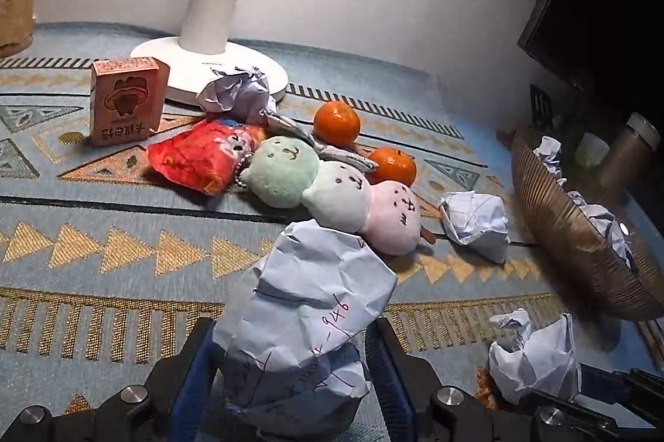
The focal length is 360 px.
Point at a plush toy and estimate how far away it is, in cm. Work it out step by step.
Position in the image: (282, 169)
Edge pixels: (255, 151), (307, 188)
Span in the image = sqrt((307 - 255)^2 + (188 - 151)^2) = 64 px
True span ≈ 3.8 cm
Distance from the camera = focal length * true span / span in the image = 360 * 3.8 / 64 = 21.4 cm
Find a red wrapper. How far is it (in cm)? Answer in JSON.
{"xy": [201, 158], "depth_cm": 19.9}
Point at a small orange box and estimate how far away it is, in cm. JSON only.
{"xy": [129, 87], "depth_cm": 19.0}
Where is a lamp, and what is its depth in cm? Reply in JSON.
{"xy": [201, 50], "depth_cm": 32.6}
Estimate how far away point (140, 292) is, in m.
0.152
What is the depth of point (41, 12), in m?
0.303
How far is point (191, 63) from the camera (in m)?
0.303
